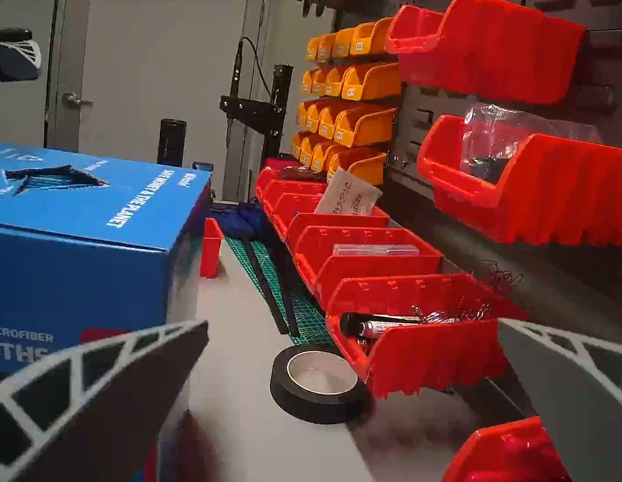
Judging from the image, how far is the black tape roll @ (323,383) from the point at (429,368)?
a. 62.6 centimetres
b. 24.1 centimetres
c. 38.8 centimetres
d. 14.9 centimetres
d
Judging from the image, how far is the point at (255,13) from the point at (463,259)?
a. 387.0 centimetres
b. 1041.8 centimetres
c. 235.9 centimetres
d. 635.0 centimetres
c
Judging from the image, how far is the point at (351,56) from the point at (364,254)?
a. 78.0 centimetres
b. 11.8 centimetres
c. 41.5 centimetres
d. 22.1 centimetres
c
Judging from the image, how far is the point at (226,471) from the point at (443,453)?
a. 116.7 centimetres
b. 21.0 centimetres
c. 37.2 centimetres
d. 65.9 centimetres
b
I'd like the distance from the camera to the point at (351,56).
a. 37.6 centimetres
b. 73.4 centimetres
b
